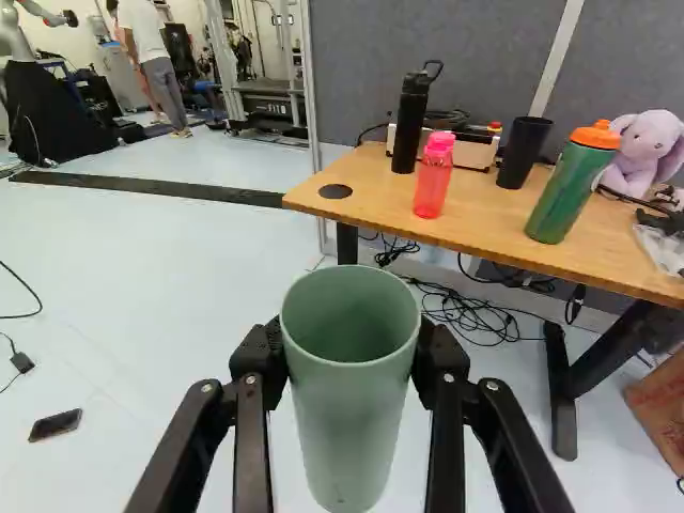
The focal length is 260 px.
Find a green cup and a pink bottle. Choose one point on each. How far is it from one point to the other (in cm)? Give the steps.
Green cup: at (350, 317), depth ≈ 18.3 cm
Pink bottle: at (435, 166), depth ≈ 50.0 cm
Offset across the image ≈ 28.8 cm
Depth offset = 50.0 - 18.3 = 31.7 cm
Straight-line distance = √(offset across the image² + depth offset²) = √(28.8² + 31.7²) = 42.8 cm
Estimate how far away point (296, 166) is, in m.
2.71
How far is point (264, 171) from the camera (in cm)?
260.4
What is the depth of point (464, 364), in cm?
12.4
